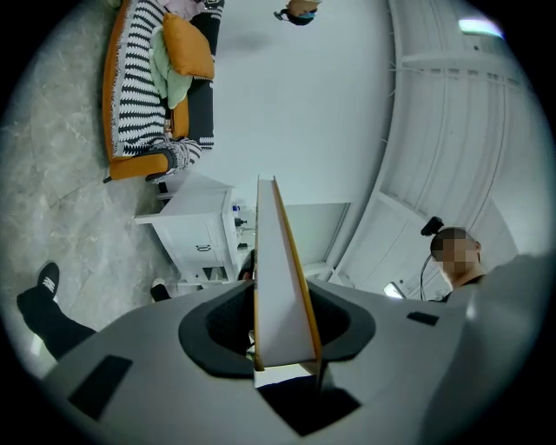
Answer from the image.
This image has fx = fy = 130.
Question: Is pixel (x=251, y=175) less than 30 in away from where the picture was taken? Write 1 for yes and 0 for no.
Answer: 0

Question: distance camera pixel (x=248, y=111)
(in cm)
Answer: 93.8

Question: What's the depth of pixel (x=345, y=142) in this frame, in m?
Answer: 1.298

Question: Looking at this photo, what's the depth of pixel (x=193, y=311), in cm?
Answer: 6.1

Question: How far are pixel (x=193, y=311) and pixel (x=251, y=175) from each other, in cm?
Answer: 133.9

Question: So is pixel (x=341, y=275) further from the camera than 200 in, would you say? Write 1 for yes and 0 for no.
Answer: 0

